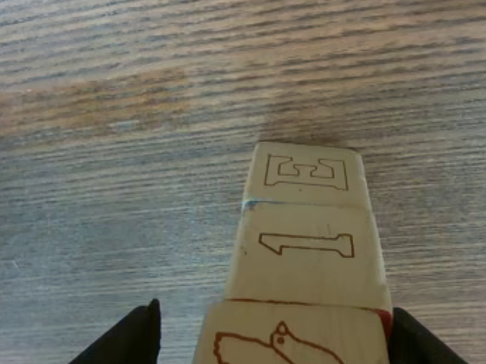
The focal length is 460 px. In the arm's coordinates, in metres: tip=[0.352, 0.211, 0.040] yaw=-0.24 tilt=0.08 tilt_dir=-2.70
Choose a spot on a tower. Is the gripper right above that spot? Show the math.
Tower: pixel (301, 247)
Going straight down, the gripper lands at: (282, 197)
Error right in the picture: about 0.006 m
Error up in the picture: about 0.017 m (as if seen from straight overhead; perspective puts the point's pixel below the landing spot)
Picture right, in the arm's axes = (cos(yaw), sin(yaw)) = (cos(-0.24), sin(-0.24)) = (0.971, -0.238)
Picture up, in the arm's axes = (-sin(yaw), cos(yaw)) = (0.238, 0.971)
Move = error right * picture right + error up * picture up = 0.006 * (0.971, -0.238) + 0.017 * (0.238, 0.971) = (0.010, 0.015) m
Target = tip + move = (0.352, 0.211) + (0.010, 0.015) = (0.362, 0.226) m
Distance to move = sqrt(0.010^2 + 0.015^2) = 0.018 m
Lined up (within 0.02 m)? 0.018 < 0.02, so yes
